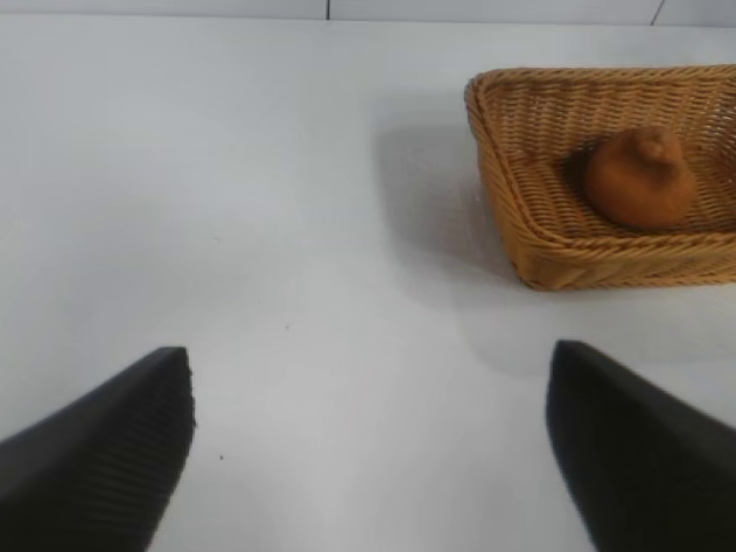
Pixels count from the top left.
Compute the depth of pixel (596, 26) in camera coordinates.
Answer:
69.5 centimeters
In terms of distance from the camera, does pixel (394, 81) exceed pixel (558, 368)? (Y/N)
Answer:
Y
Is pixel (141, 459) or is pixel (514, 309) the farther one from the camera?
Answer:
Pixel (514, 309)
